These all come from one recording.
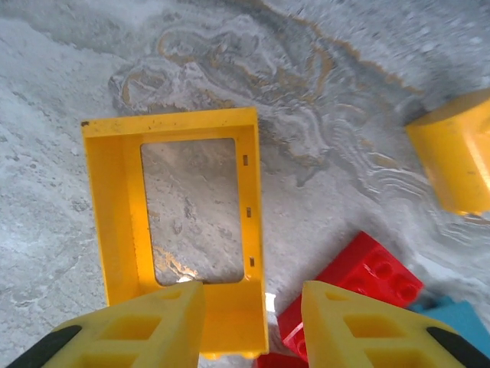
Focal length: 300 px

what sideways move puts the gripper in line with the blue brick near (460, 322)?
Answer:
Right: 9.9 centimetres
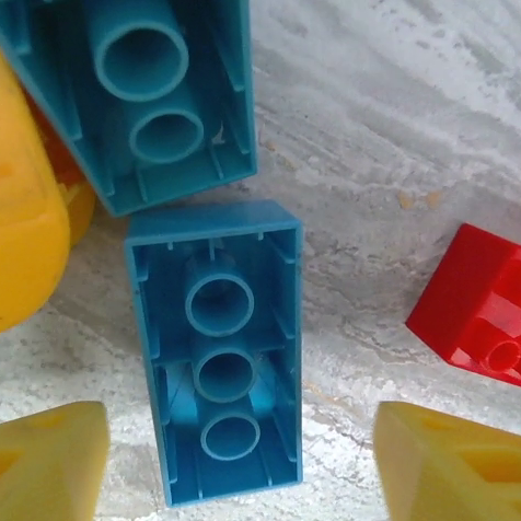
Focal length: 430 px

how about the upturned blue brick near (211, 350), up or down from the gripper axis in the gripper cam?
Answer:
Up
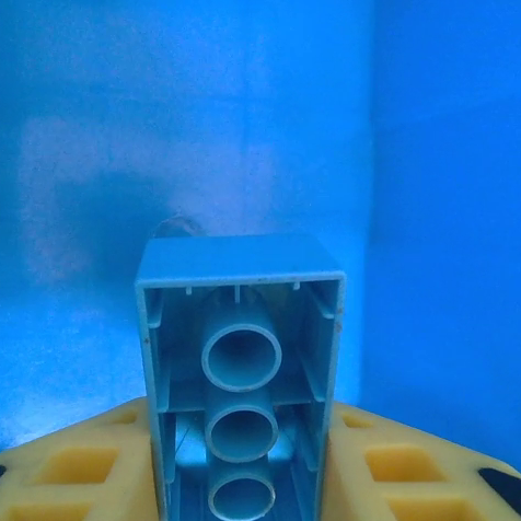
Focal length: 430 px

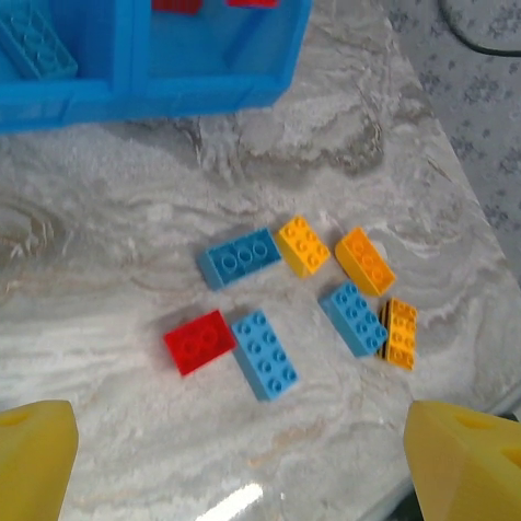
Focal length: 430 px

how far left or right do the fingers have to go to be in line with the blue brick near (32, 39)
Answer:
Left: 15.5 centimetres
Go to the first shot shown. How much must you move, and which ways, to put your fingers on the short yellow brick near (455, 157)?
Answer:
Right: 8.4 centimetres; up: 2.9 centimetres; forward: 4.8 centimetres
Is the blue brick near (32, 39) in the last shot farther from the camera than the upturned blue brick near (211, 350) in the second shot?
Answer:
Yes
